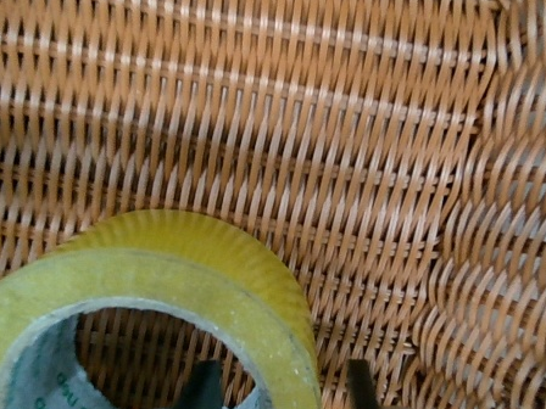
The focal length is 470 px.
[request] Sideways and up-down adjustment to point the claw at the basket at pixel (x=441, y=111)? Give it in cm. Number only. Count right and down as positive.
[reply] +5.7, -9.5
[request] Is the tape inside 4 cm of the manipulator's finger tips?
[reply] No.
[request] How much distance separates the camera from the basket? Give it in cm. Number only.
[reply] 16.8
